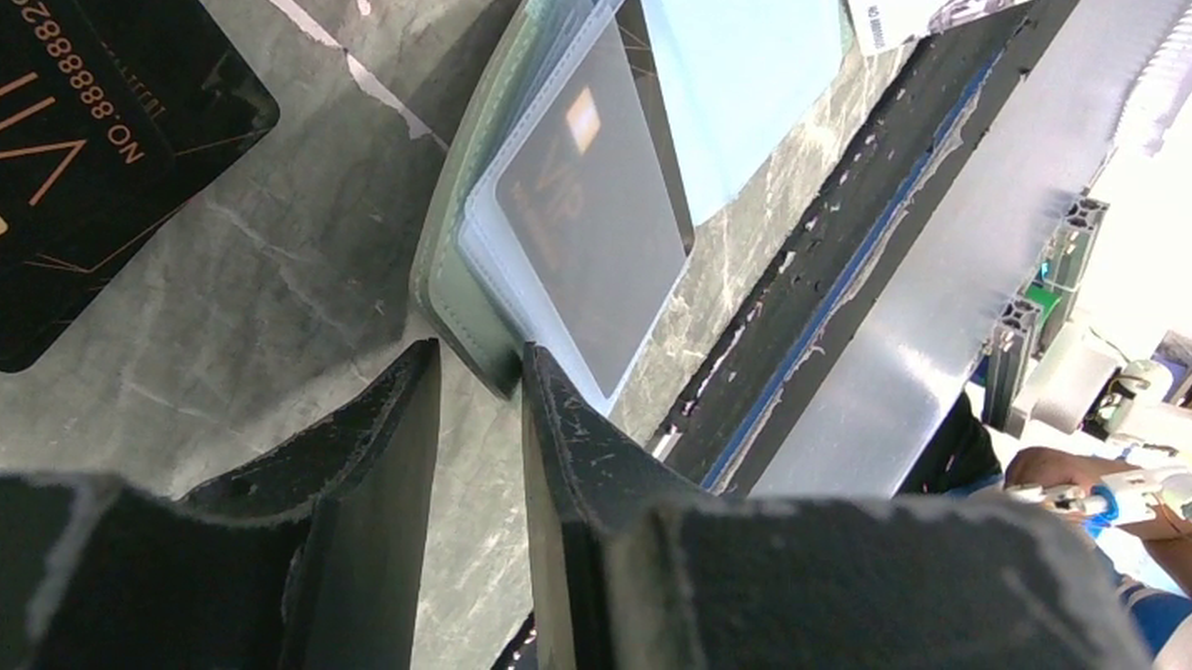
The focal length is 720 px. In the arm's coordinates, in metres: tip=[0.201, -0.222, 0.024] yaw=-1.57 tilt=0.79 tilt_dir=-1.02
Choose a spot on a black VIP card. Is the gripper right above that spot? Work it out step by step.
Black VIP card: pixel (592, 202)
Where the gripper would land: (480, 358)
Gap right in the image ≈ 0.029 m
Gap up in the image ≈ 0.028 m
Image right, in the arm's axes = (cos(yaw), sin(yaw)) = (cos(-1.57), sin(-1.57)) = (0.001, -1.000)
Image up, in the arm's axes = (-sin(yaw), cos(yaw)) = (1.000, 0.001)
Move = gap right · image right + gap up · image up = 0.029 · (0.001, -1.000) + 0.028 · (1.000, 0.001) = (0.028, -0.029) m
New position = tip + move = (0.201, -0.222) + (0.028, -0.029) = (0.229, -0.251) m
Distance to move = √(0.028² + (-0.029)²) = 0.040 m
Lined up (within 0.02 m)? 0.040 ≥ 0.02, so no
